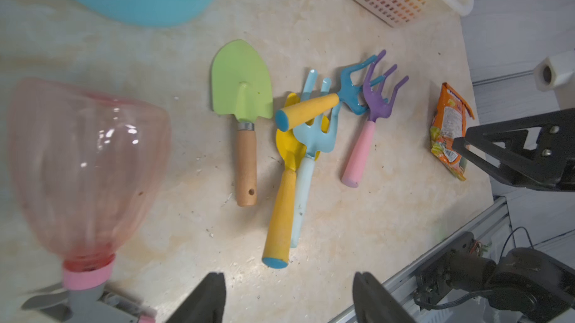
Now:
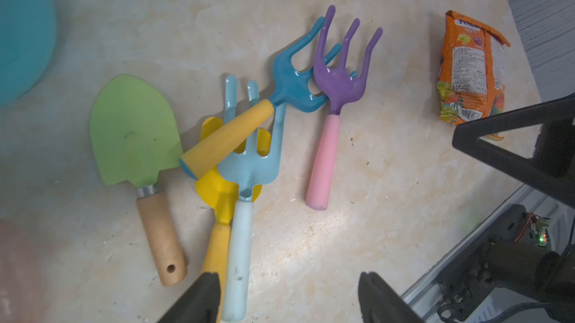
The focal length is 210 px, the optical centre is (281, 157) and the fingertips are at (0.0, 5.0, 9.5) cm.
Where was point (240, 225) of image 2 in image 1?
[305, 174]
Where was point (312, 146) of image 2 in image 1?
[351, 140]
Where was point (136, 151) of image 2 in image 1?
[244, 96]
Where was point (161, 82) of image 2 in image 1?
[265, 56]
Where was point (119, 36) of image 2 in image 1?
[246, 13]
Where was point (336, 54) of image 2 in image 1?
[379, 82]
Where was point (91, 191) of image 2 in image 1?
[198, 115]
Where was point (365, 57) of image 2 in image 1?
[393, 92]
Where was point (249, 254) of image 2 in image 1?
[308, 198]
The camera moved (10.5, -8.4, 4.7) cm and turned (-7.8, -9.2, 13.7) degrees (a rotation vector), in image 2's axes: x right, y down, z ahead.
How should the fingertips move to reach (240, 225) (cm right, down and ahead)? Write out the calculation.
Same point in image 1: (305, 174)
Lens distortion: small
Without the rotation = (305, 174) rotated by (7.8, 9.2, -13.7) degrees = (340, 135)
Parallax in x = 340 - 240 = 100 px
Pixels from centre = 340 - 281 = 59 px
Depth = (focal length · move right - pixels from centre · move ahead) / parallax = (210 · 10.5 - 59 · 4.7) / 100 = (2205 - 277.3) / 100 = 1927.7 / 100 = 19.3 cm
Right of the camera ≈ -3.9 cm
Down from the camera ≈ 5.8 cm
Offset = (right, down, depth) - fingertips = (-3.9, 5.8, 19.3) - (0.0, 5.0, 9.5) = (-3.9, 0.8, 9.8) cm
Would the fingertips close on that exact spot? no
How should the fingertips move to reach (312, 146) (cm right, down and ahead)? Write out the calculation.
Same point in image 1: (351, 140)
Lens distortion: small
Without the rotation = (351, 140) rotated by (7.8, 9.2, -13.7) degrees = (383, 87)
Parallax in x = 383 - 312 = 71 px
Pixels from centre = 383 - 281 = 102 px
Depth = (focal length · move right - pixels from centre · move ahead) / parallax = (210 · 10.5 - 102 · 4.7) / 71 = (2205 - 479.4) / 71 = 1725.6 / 71 = 24.3 cm
Right of the camera = (x - centre x) · depth / focal length = (312 - 281) · 24.3 / 210 = 3.6 cm
Down from the camera = (y - centre y) · depth / focal length = (146 - 157) · 24.3 / 210 = -1.3 cm
Offset = (right, down, depth) - fingertips = (3.6, -1.3, 24.3) - (0.0, 5.0, 9.5) = (3.6, -6.3, 14.8) cm
Would the fingertips close on that exact spot? no
